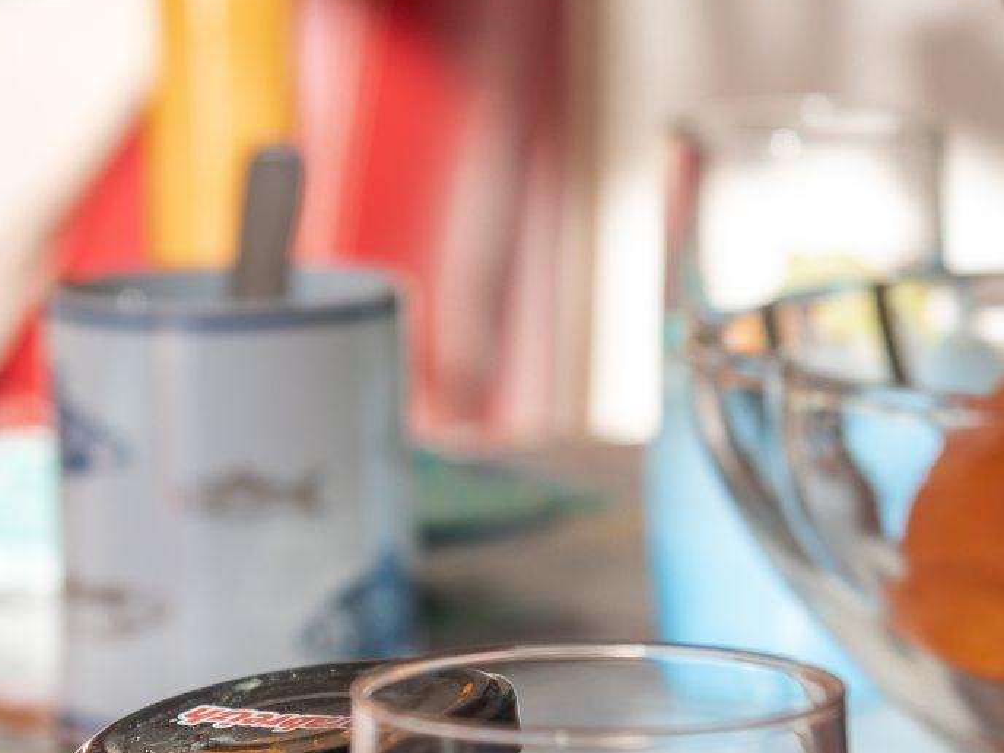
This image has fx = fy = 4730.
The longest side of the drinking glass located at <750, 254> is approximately 13.2 centimetres.
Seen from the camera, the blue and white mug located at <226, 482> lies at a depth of 100.2 centimetres.
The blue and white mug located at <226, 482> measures 7.7 centimetres across.
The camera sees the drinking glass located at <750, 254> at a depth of 112.2 centimetres.
